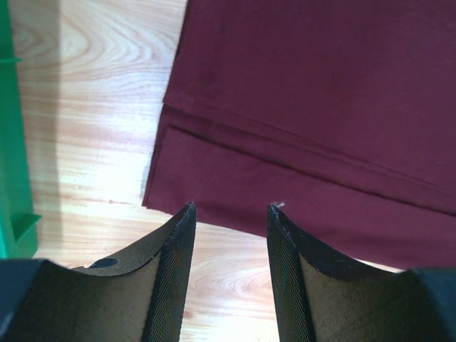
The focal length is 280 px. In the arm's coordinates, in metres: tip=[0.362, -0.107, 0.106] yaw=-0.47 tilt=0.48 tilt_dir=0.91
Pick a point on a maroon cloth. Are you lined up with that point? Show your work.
Maroon cloth: pixel (317, 110)
Going straight down, the gripper lands at: (221, 157)
Error right in the picture ≈ 0.077 m
Error up in the picture ≈ 0.039 m
Picture right, in the arm's axes = (cos(yaw), sin(yaw)) = (cos(-0.47), sin(-0.47)) = (0.892, -0.453)
Picture up, in the arm's axes = (-sin(yaw), cos(yaw)) = (0.453, 0.892)
Move = error right * picture right + error up * picture up = 0.077 * (0.892, -0.453) + 0.039 * (0.453, 0.892) = (0.086, 0.000) m
Target = tip + move = (0.362, -0.107) + (0.086, 0.000) = (0.448, -0.107) m
Distance to move = sqrt(0.086^2 + 0.000^2) = 0.086 m
Lined up (within 0.02 m)? 0.086 >= 0.02, so no
